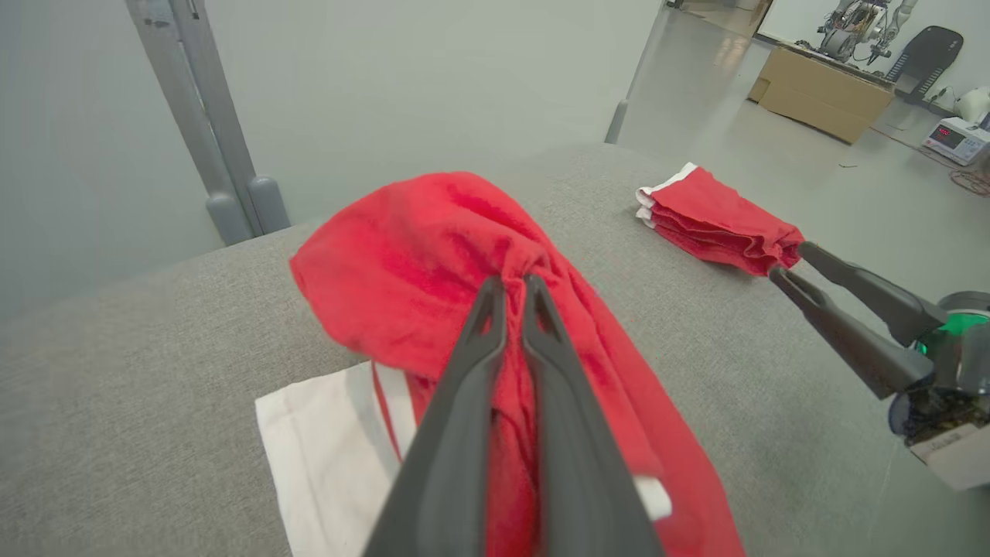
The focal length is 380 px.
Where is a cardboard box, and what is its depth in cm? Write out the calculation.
Pixel: (809, 87)
Opposite edges: (762, 68), (879, 115)
Apparent span = sqrt((879 - 762)^2 + (115 - 68)^2) = 126 px
Real span ≈ 61.9 cm
Distance = focal length * real span / apparent span = 380 * 61.9 / 126 = 186.7 cm
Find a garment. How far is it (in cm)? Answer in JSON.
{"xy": [696, 211], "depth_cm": 39.7}
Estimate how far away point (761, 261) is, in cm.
37.4
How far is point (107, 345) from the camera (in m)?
0.25
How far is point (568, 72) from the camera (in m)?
0.89
